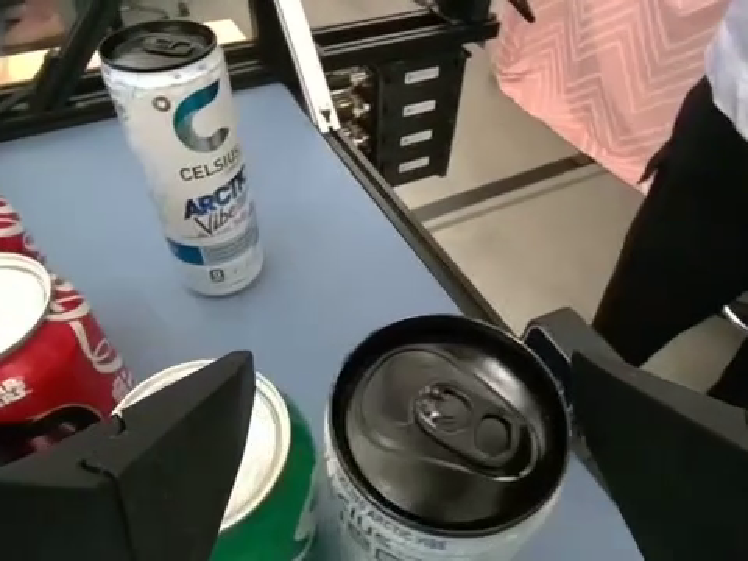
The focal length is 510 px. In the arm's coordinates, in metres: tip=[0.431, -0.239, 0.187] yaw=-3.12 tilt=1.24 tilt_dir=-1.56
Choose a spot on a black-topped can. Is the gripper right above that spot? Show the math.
Black-topped can: at (446, 435)
Spot straight below the gripper: (409, 405)
Offset right in the picture ≈ 0.008 m
Offset up in the picture ≈ -0.007 m
Picture right, in the arm's axes = (cos(yaw), sin(yaw)) = (cos(-3.12), sin(-3.12)) = (-1.000, -0.022)
Picture up, in the arm's axes = (-sin(yaw), cos(yaw)) = (0.022, -1.000)
Move = offset right × picture right + offset up × picture up = 0.008 × (-1.000, -0.022) + (-0.007) × (0.022, -1.000) = (-0.008, 0.007) m
New position = tip + move = (0.431, -0.239) + (-0.008, 0.007) = (0.423, -0.232) m
Distance to move = √((-0.008)² + 0.007²) = 0.011 m
Lined up (within 0.02 m)? 0.011 < 0.02, so yes
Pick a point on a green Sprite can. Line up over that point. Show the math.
Green Sprite can: at (270, 519)
Spot straight below the gripper: (409, 405)
Offset right in the picture ≈ -0.036 m
Offset up in the picture ≈ -0.004 m
Picture right, in the arm's axes = (cos(yaw), sin(yaw)) = (cos(-3.12), sin(-3.12)) = (-1.000, -0.022)
Picture up, in the arm's axes = (-sin(yaw), cos(yaw)) = (0.022, -1.000)
Move = offset right × picture right + offset up × picture up = -0.036 × (-1.000, -0.022) + (-0.004) × (0.022, -1.000) = (0.036, 0.005) m
New position = tip + move = (0.431, -0.239) + (0.036, 0.005) = (0.467, -0.234) m
Distance to move = √(0.036² + 0.005²) = 0.036 m
Lined up before moving (within 0.02 m)? 0.036 ≥ 0.02, so no
